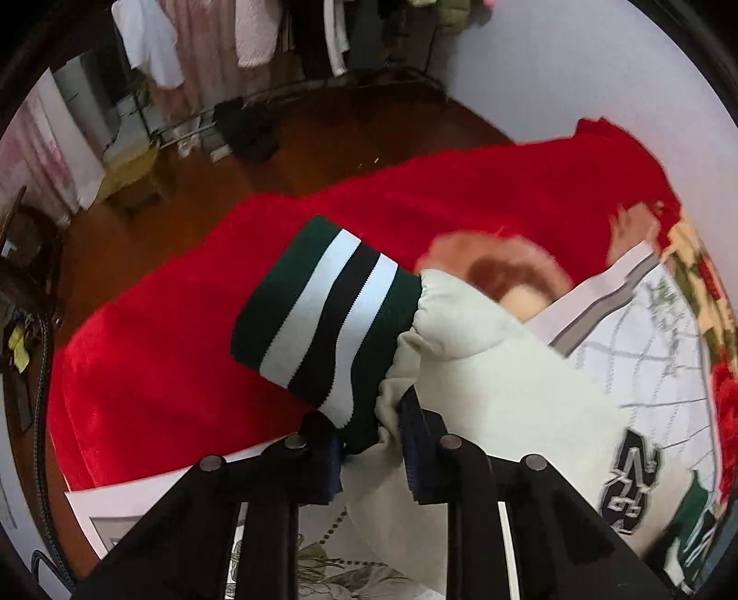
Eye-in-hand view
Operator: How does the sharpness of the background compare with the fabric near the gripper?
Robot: The background looks softer and less detailed than the fabric near the gripper.
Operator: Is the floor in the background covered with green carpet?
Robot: No, it's brown flooring
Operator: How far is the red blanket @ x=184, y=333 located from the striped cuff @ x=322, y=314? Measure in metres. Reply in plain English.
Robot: Approximately 0.107 metres.
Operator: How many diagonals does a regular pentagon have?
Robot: Five
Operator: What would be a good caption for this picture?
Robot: A black gripper holds a cream garment with a striped cuff above a bed.
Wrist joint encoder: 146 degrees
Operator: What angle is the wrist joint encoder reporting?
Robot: 146 degrees
